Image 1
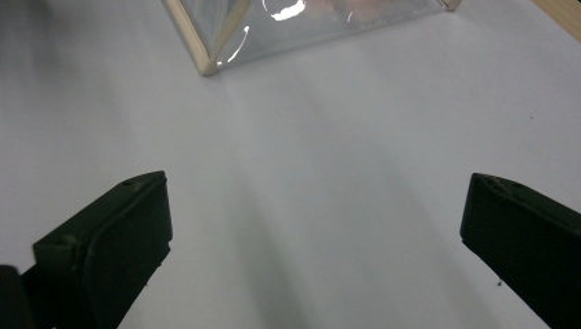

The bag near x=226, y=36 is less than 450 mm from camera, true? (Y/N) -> Y.
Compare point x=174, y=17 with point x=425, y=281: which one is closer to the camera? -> Point x=425, y=281.
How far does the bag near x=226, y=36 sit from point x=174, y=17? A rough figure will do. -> 79 mm.
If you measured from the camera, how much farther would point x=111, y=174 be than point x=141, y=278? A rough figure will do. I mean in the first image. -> 117 mm.
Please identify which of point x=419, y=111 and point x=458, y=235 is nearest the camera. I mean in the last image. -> Point x=458, y=235.
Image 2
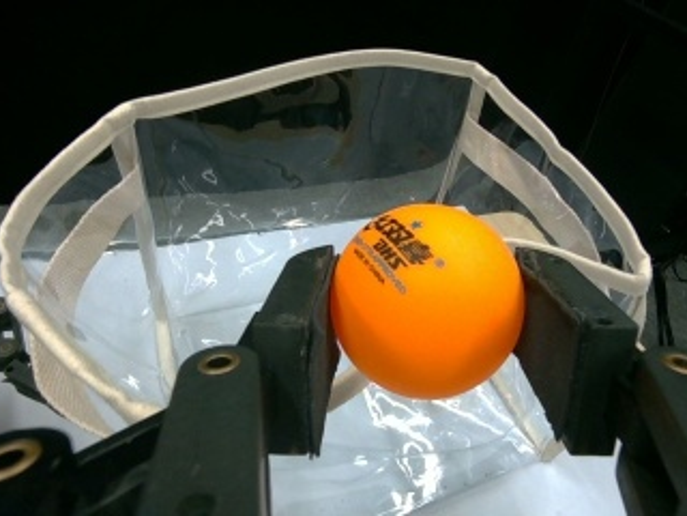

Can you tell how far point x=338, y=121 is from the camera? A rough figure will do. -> 337 mm.
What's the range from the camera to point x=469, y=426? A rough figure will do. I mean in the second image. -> 347 mm.
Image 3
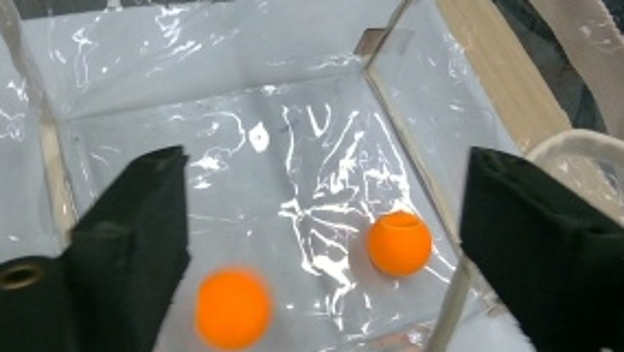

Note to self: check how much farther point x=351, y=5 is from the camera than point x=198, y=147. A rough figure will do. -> 92 mm.
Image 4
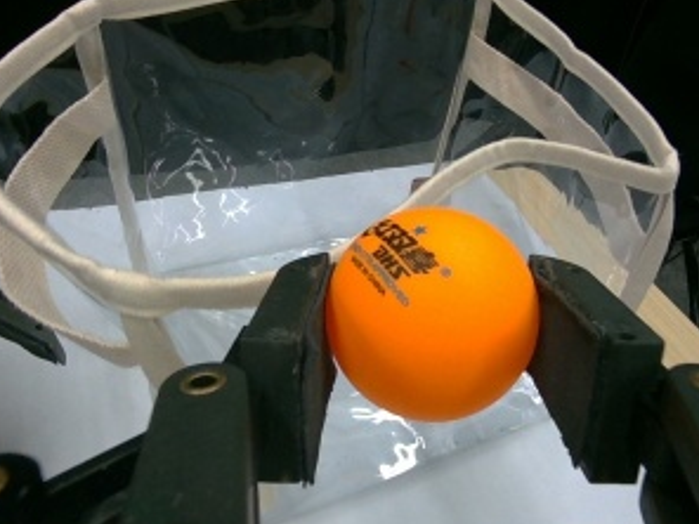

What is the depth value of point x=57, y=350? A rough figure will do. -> 231 mm.
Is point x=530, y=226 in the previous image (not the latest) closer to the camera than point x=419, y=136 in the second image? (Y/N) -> Y.
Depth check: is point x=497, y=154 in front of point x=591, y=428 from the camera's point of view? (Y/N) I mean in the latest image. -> N.
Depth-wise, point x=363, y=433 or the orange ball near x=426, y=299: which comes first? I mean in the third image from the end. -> The orange ball near x=426, y=299.
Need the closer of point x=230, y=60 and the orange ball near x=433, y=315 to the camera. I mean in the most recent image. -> The orange ball near x=433, y=315.
